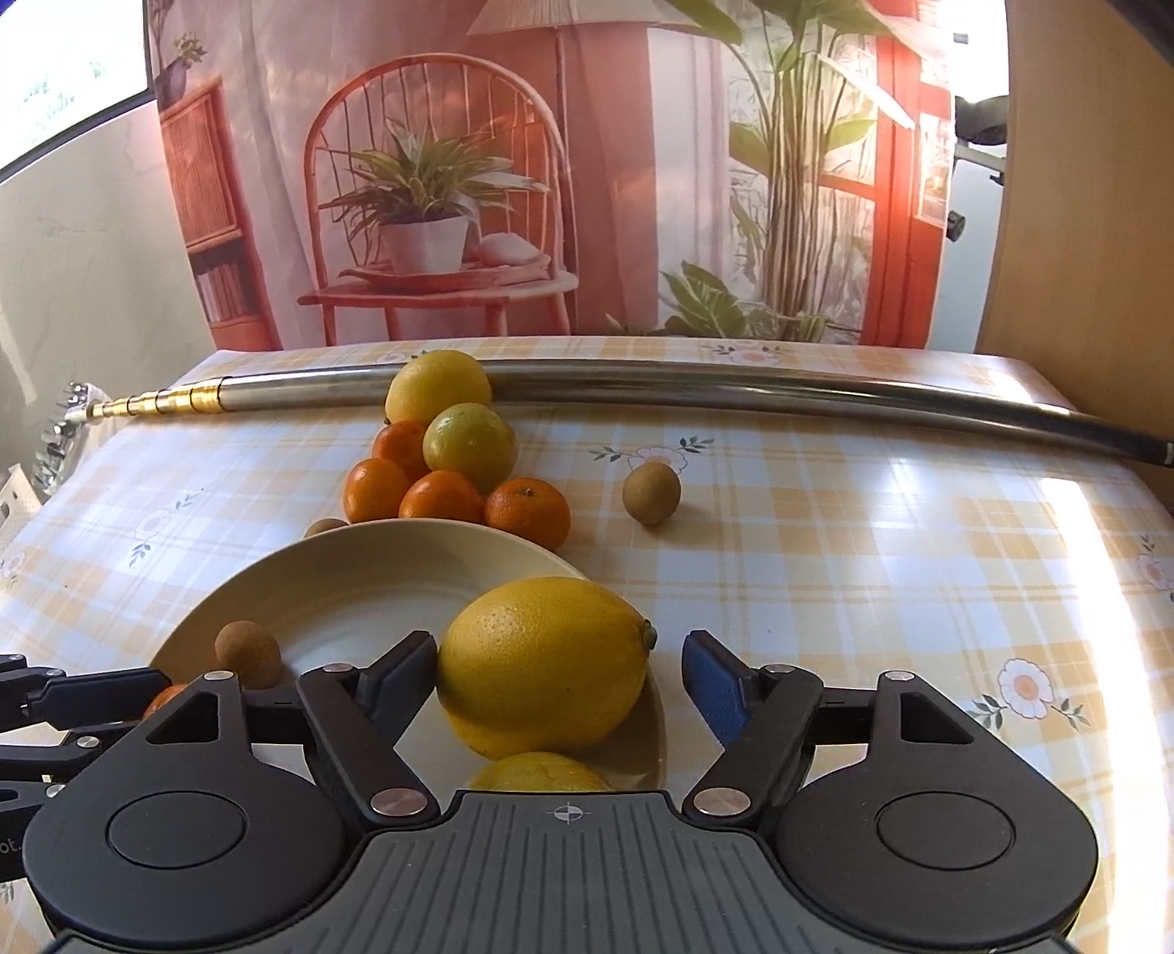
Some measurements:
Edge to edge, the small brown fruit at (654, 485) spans 3cm.
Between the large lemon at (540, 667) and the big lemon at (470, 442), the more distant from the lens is the big lemon.
